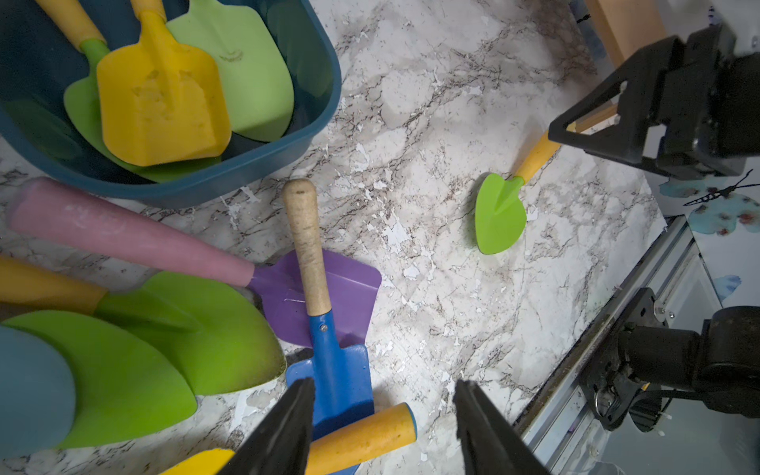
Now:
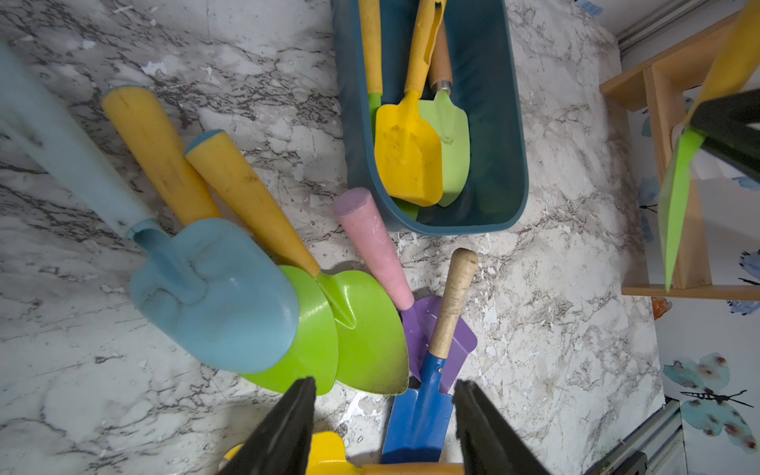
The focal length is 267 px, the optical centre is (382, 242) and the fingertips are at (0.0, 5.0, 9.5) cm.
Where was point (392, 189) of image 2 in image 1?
[162, 154]
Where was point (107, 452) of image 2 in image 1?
out of view
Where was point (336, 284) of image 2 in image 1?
[150, 297]
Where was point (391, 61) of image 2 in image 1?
out of view
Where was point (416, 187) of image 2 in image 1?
[203, 136]
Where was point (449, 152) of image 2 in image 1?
[247, 70]
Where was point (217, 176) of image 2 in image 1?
out of view
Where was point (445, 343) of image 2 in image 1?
[318, 295]
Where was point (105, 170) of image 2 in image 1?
out of view
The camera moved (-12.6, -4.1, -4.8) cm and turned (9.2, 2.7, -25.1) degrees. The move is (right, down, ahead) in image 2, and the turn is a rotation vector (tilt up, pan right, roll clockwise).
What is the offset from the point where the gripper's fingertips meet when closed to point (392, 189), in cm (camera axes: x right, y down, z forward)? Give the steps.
Match in image 1: (162, 154)
Lens distortion: small
With the camera's turn undone = (162, 154) rotated by (-9.2, -2.7, 25.1) degrees = (204, 112)
Disparity in x = 204 − 392 = -188 px
Pixels from centre = 204 − 382 = -178 px
Depth = (focal length × move right − pixels from centre × move ahead) / disparity = (267 × (-12.6) − (-178) × (-4.8)) / (-188) = (-3364.2 − 854.4) / (-188) = -4218.6 / (-188) = 22.4 cm
Right of the camera ≈ 0.8 cm
Down from the camera ≈ -4.1 cm
Offset = (right, down, depth) − fingertips = (0.8, -4.1, 22.4) − (0.0, 5.0, 9.5) = (0.8, -9.1, 12.9) cm
If I closed now, would that point be between the fingertips? no
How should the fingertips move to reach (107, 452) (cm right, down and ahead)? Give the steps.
Match in image 1: out of view, so can't triangulate
Estimated depth ≈ 14.3 cm
Right of the camera ≈ -14.9 cm
Down from the camera ≈ 10.6 cm
Offset = (right, down, depth) − fingertips = (-14.9, 10.6, 14.3) − (0.0, 5.0, 9.5) = (-14.9, 5.6, 4.8) cm
If I closed now, would that point be between the fingertips? no
